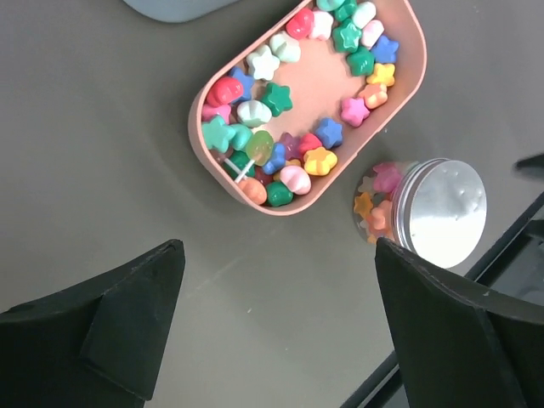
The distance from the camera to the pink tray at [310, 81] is 25.5 cm.
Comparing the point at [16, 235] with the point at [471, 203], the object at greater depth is the point at [471, 203].
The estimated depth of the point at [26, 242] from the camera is 19.4 cm.
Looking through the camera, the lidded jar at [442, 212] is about 24.2 cm away.
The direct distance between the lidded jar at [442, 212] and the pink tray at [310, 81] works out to 14.0 cm.
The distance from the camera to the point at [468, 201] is 25.2 cm.
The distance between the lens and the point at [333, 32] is 25.1 cm.
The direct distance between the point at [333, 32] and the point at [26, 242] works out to 25.2 cm.
